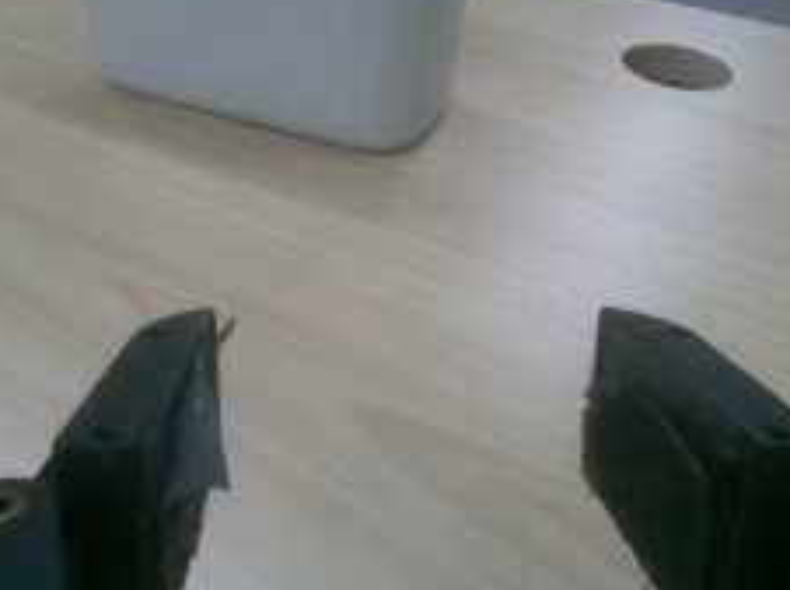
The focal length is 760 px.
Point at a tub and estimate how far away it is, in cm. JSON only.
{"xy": [274, 1], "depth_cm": 25.5}
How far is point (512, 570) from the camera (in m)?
0.164
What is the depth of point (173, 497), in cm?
7.7
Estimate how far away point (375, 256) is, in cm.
24.1
